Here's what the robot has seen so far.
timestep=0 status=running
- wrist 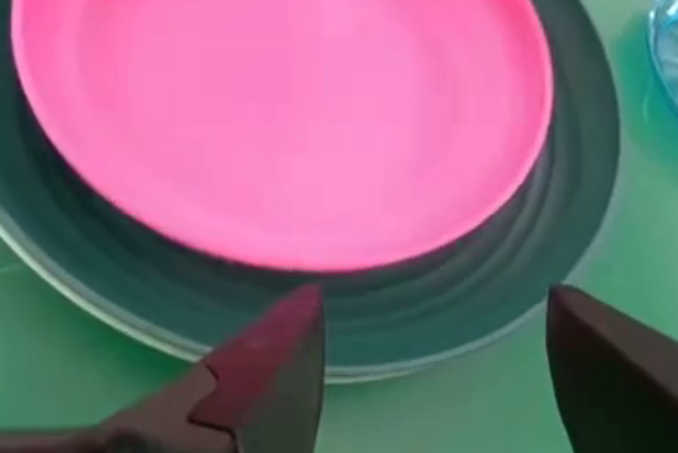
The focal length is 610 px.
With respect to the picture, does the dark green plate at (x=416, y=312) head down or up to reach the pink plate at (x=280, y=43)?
up

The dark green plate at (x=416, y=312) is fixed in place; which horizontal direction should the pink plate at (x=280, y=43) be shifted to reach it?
right

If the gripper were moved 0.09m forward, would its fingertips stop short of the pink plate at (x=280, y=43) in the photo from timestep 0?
yes

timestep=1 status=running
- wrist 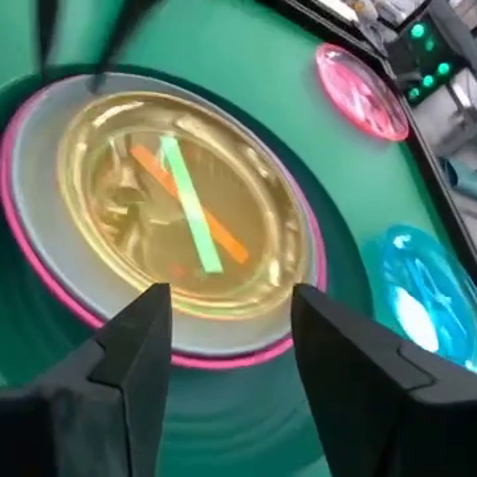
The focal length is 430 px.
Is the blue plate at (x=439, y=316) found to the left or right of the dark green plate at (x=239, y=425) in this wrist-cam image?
right

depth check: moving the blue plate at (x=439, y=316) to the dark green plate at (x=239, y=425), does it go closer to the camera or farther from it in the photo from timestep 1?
closer

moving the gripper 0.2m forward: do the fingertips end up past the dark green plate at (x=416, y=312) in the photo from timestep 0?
yes

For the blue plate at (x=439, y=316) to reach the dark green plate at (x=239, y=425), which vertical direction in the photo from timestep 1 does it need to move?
down

